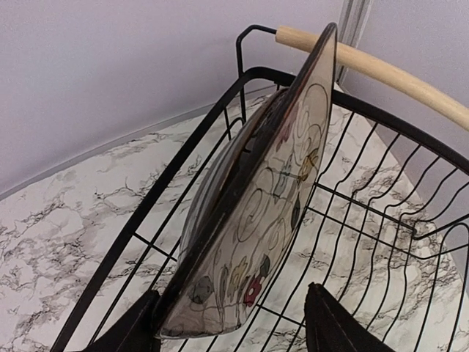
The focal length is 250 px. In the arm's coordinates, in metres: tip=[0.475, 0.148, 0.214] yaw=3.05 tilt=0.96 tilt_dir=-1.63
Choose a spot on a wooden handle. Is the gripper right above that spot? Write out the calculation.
Wooden handle: at (360, 61)
Spot straight below the gripper: (239, 303)
Offset right in the image ≈ 0.110 m
Offset up in the image ≈ 0.165 m
Image right, in the arm's axes = (cos(yaw), sin(yaw)) = (cos(3.05), sin(3.05)) = (-0.996, 0.091)
Image up, in the arm's axes = (-sin(yaw), cos(yaw)) = (-0.091, -0.996)
Move = offset right × image right + offset up × image up = 0.110 × (-0.996, 0.091) + 0.165 × (-0.091, -0.996) = (-0.125, -0.154) m
New position = tip + move = (0.475, 0.148) + (-0.125, -0.154) = (0.350, -0.006) m
Distance to move = √((-0.125)² + (-0.154)²) = 0.198 m
Lined up (within 0.02 m)? 0.198 ≥ 0.02, so no
